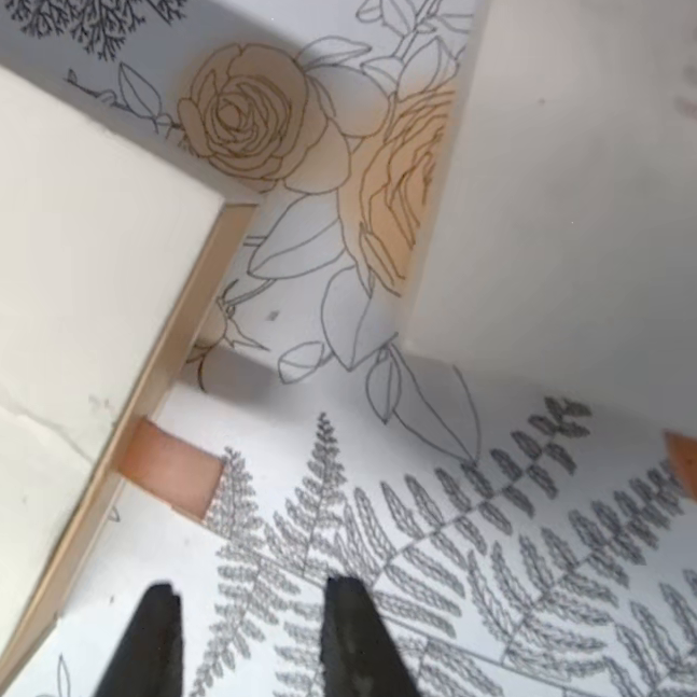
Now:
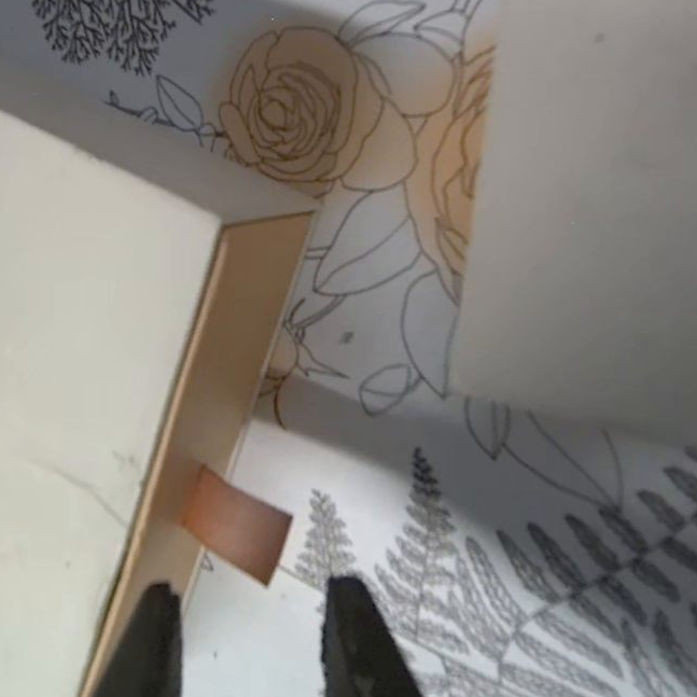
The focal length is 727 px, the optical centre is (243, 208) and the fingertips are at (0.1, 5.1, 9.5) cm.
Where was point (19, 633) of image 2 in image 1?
out of view
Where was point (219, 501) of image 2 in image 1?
[156, 448]
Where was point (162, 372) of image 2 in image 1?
[148, 328]
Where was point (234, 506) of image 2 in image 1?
[171, 453]
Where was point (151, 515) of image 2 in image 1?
[112, 454]
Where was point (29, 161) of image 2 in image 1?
[33, 122]
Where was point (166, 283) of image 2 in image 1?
[163, 250]
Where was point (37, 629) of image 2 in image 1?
out of view
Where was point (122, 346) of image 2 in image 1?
[109, 303]
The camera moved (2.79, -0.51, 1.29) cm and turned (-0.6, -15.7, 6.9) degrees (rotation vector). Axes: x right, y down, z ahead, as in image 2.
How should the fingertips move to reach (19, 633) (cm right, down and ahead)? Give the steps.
Same point in image 1: out of view, so can't triangulate
Depth by eye ≈ 10.7 cm
Right of the camera ≈ -3.3 cm
Down from the camera ≈ 5.8 cm
Offset = (right, down, depth) − fingertips = (-3.3, 5.8, 10.7) − (0.1, 5.1, 9.5) = (-3.4, 0.7, 1.2) cm
Between the fingers? maybe
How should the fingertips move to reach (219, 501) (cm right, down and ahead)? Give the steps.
Same point in image 1: (156, 448)
Lens distortion: small
Without the rotation = (156, 448) rotated by (0.6, 15.7, -6.9) degrees = (385, 439)
Shift in x = 385 − 219 = 166 px
Pixels from centre = 385 − 243 = 142 px
Depth = (focal length × move right − pixels from centre × move ahead) / shift = (727 × 2.79 − 142 × 1.29) / 166 = (2028.33 − 183.18) / 166 = 1845.15 / 166 = 11.1 cm
Right of the camera ≈ -0.4 cm
Down from the camera ≈ 4.2 cm
Offset = (right, down, depth) − fingertips = (-0.4, 4.2, 11.1) − (0.1, 5.1, 9.5) = (-0.5, -0.9, 1.6) cm
Between the fingers? no
